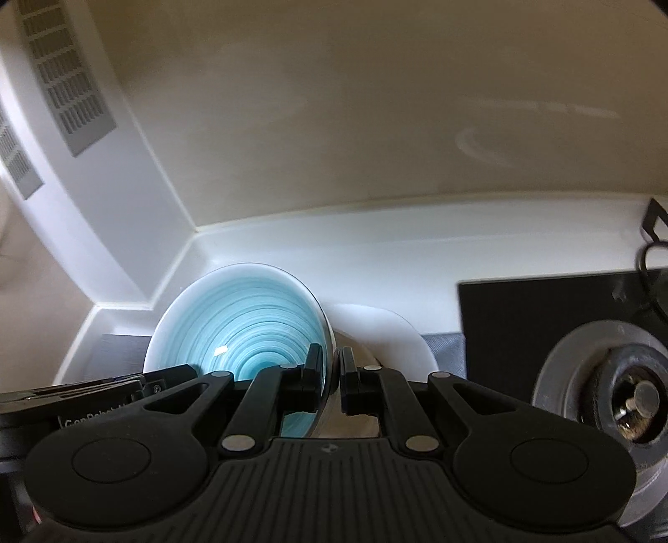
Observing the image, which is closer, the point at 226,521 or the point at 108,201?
the point at 226,521

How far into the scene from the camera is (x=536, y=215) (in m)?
0.316

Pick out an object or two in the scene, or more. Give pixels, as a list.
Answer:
- burner [605,396]

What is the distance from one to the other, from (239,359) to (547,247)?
0.359 meters

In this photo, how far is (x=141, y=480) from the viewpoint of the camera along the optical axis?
3.9 cm

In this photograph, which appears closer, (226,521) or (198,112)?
(226,521)

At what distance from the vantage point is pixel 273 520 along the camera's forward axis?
3.6cm

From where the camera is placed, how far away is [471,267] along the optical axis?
33.0 cm

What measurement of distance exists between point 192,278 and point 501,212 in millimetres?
427

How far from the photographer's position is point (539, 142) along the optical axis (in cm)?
26.6

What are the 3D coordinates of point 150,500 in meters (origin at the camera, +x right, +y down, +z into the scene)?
(-0.030, 0.036, 0.035)

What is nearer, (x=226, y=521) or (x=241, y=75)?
(x=226, y=521)

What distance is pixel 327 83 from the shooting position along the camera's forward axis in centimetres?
26.9

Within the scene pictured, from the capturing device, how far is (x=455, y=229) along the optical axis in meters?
0.355

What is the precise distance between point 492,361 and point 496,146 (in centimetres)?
22.5

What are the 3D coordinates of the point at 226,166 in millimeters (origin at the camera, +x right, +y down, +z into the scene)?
(-132, -143, 357)

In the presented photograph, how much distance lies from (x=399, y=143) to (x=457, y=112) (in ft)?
0.242

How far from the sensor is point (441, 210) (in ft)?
1.127
